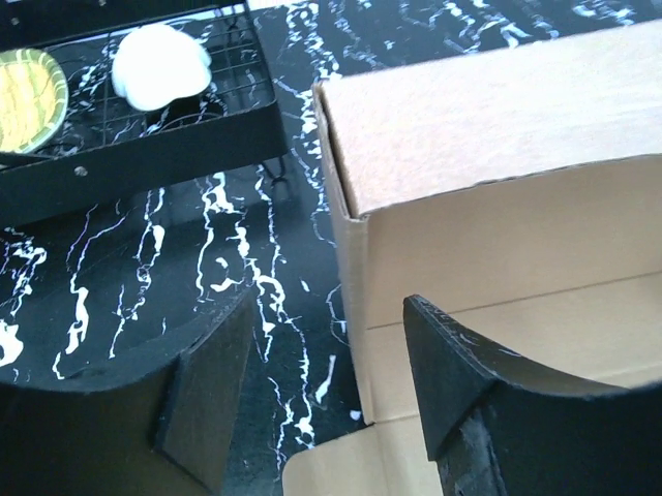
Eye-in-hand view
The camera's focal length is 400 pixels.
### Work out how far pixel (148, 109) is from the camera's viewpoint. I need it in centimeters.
Close to 37.4 cm.

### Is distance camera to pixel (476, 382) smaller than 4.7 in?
Yes.

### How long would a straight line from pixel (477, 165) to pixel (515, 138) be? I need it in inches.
Approximately 0.6 in.

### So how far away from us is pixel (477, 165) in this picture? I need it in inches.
It's 3.9 in away.

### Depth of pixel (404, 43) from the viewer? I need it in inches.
Approximately 17.5 in.

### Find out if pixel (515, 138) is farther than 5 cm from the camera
Yes.

